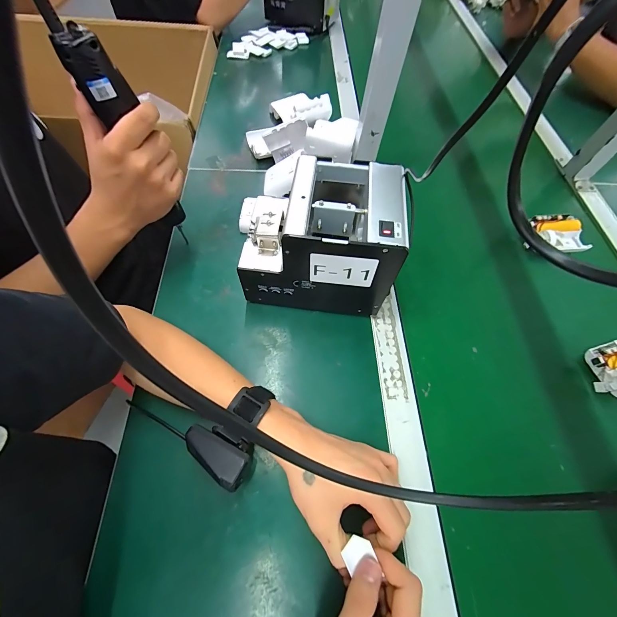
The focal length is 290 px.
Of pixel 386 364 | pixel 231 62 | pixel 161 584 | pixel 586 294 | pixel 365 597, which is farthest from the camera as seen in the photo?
pixel 231 62

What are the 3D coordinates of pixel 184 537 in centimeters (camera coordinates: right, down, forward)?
(-12.2, 22.5, 28.7)

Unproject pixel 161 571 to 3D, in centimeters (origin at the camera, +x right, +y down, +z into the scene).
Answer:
(-13.7, 24.6, 27.2)

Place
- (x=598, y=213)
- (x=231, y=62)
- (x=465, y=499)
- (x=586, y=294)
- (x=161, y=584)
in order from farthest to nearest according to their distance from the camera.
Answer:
(x=231, y=62) → (x=598, y=213) → (x=586, y=294) → (x=161, y=584) → (x=465, y=499)

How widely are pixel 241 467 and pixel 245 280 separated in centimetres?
20.2

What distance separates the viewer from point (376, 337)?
1.297 feet

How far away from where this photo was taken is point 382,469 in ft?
0.91

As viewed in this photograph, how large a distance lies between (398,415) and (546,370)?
22.7 centimetres

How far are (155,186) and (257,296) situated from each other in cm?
17.1

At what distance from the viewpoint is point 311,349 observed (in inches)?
15.16

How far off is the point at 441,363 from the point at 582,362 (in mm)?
197

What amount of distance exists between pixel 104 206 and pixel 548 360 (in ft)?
1.97

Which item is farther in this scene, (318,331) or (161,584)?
(318,331)

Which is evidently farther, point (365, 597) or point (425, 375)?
point (425, 375)

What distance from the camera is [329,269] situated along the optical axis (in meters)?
0.32

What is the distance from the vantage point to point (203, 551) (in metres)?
0.28

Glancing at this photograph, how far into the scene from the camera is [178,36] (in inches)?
28.34

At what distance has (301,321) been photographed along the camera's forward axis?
1.317ft

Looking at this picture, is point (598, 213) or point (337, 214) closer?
point (337, 214)

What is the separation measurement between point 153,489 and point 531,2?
1.28m

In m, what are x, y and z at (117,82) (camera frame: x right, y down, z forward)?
(-0.186, -0.221, 0.286)

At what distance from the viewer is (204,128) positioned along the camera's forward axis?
628 millimetres

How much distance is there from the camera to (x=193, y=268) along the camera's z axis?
0.43 metres
